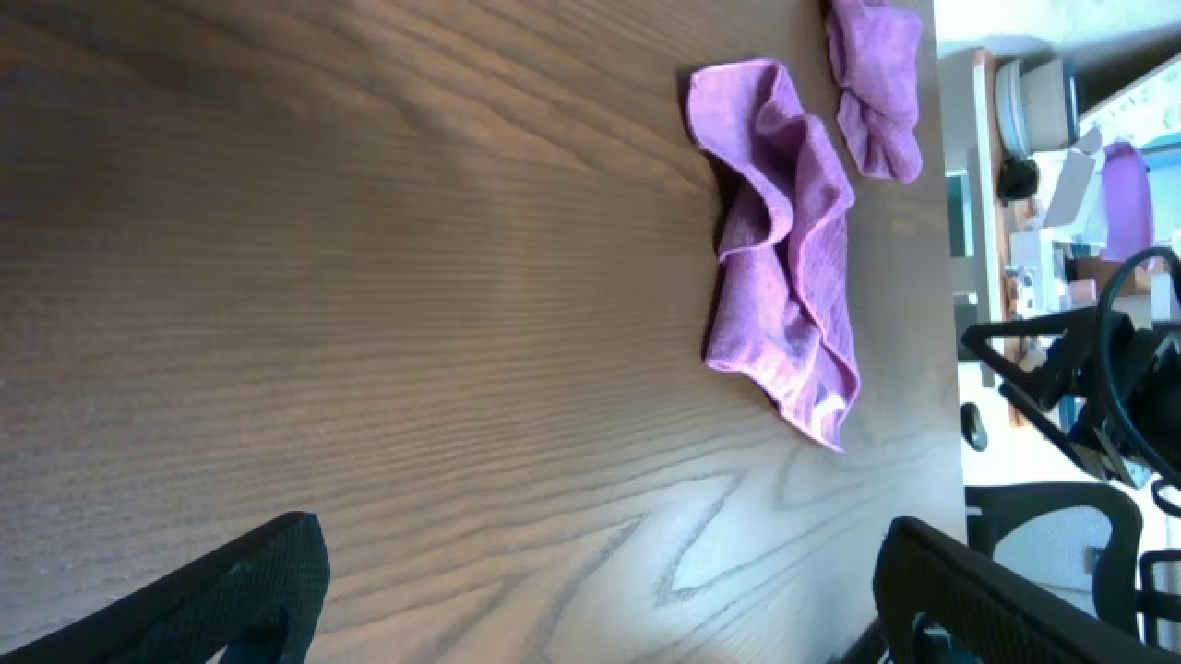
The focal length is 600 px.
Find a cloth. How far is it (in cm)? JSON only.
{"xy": [781, 334], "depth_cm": 40.7}
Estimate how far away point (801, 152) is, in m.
0.399
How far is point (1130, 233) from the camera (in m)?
1.414
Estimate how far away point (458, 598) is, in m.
0.232
